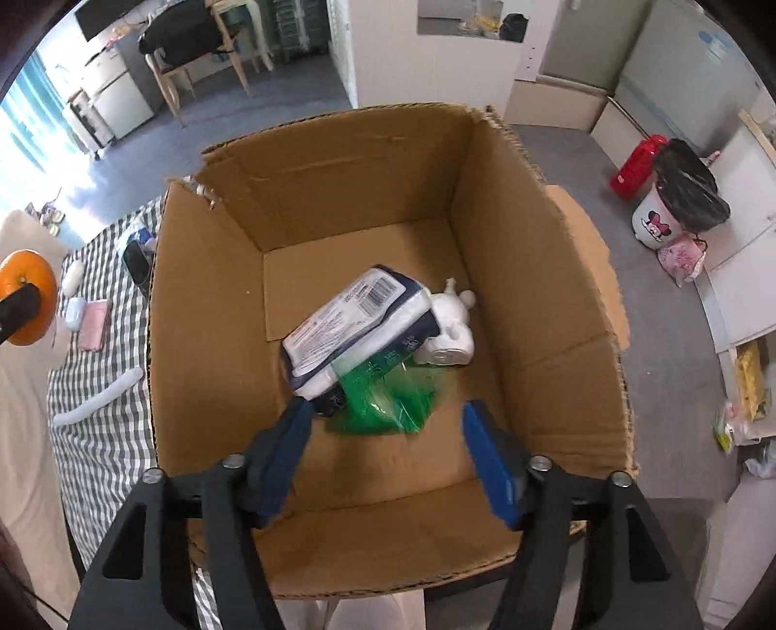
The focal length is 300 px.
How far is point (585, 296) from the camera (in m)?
0.137
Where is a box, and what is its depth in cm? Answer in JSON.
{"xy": [340, 160], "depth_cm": 21.2}
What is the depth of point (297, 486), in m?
0.232
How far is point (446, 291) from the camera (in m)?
0.260
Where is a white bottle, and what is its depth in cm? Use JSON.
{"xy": [454, 335], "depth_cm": 22.9}
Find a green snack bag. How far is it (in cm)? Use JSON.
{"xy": [383, 398], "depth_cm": 20.8}
